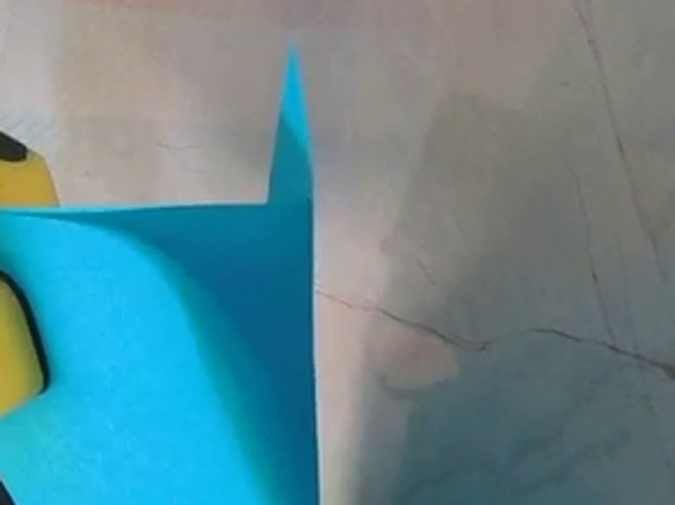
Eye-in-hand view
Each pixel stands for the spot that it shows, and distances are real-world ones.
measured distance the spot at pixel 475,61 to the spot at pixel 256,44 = 8 cm
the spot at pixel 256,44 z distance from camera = 21 cm
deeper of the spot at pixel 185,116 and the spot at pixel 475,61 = the spot at pixel 185,116
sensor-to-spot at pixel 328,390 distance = 18 cm
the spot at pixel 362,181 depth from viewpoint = 17 cm
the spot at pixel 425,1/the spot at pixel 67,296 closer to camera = the spot at pixel 67,296
